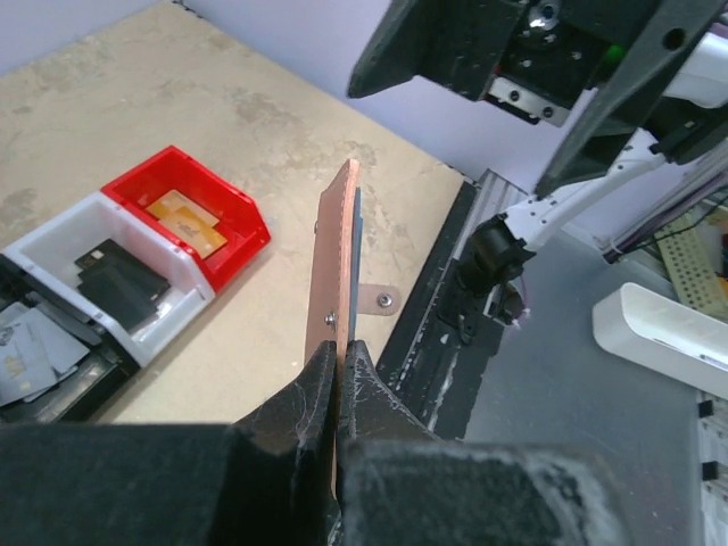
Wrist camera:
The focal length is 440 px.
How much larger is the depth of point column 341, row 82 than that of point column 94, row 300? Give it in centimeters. 37.9 cm
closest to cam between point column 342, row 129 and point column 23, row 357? Point column 23, row 357
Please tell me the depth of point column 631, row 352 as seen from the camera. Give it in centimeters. 74.5 cm
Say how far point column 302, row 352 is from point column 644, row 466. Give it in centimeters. 55.3 cm
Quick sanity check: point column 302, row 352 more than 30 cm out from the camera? Yes
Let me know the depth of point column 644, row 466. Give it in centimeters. 67.2 cm
